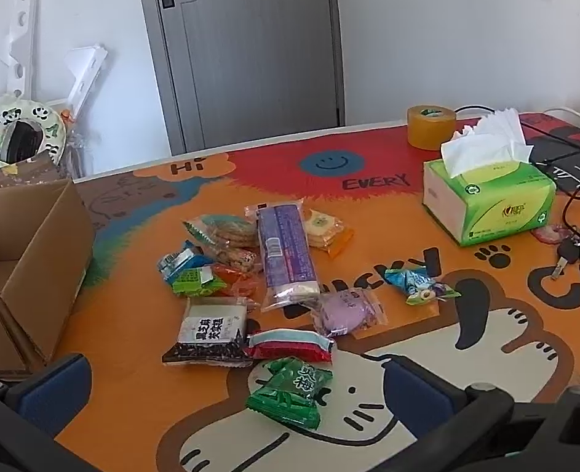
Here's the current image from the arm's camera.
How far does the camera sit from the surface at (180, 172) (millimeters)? Estimated at 666 millimeters.
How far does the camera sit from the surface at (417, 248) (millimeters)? Estimated at 467 millimeters.
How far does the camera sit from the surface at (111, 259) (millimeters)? Estimated at 488 millimeters.
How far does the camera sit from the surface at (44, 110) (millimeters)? Estimated at 1522 millimeters.
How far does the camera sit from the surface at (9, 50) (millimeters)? Estimated at 1526 millimeters.
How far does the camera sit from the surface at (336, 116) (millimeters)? Estimated at 2203 millimeters.
